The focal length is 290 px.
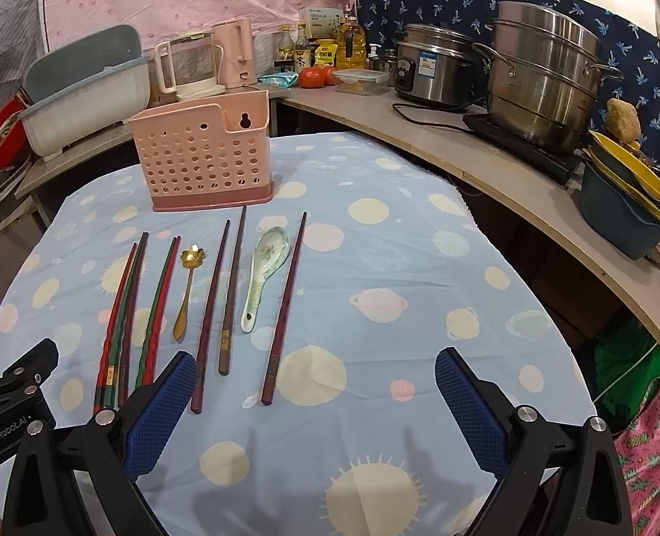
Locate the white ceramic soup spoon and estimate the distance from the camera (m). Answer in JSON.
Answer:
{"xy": [263, 276], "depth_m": 0.285}

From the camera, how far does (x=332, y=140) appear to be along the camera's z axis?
0.575 m

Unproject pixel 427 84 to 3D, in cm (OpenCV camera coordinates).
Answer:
(28.4, -52.3, 68.7)

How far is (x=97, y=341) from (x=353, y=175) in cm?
41.5

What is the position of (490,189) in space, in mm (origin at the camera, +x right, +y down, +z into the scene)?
(253, -124, 404)

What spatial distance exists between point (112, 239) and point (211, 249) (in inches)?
6.65

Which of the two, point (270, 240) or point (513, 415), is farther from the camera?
point (270, 240)

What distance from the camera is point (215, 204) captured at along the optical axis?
0.379 m

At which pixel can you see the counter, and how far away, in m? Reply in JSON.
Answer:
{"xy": [481, 162], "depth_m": 0.468}

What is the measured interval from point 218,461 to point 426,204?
389mm

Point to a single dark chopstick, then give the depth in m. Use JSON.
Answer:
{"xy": [285, 307], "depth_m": 0.259}

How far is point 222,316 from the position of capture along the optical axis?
0.821 ft

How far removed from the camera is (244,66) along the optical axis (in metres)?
0.756

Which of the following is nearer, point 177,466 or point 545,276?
point 177,466

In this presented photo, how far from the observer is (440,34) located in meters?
0.577

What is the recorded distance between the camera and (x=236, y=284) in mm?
279

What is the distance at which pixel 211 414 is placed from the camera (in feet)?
0.604

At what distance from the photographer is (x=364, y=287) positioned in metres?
0.281

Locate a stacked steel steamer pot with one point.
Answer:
(543, 72)

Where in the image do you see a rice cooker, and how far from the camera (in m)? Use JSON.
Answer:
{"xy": [434, 65], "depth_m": 0.640}

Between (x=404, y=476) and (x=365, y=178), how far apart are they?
0.397 m

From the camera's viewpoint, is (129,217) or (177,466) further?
(129,217)
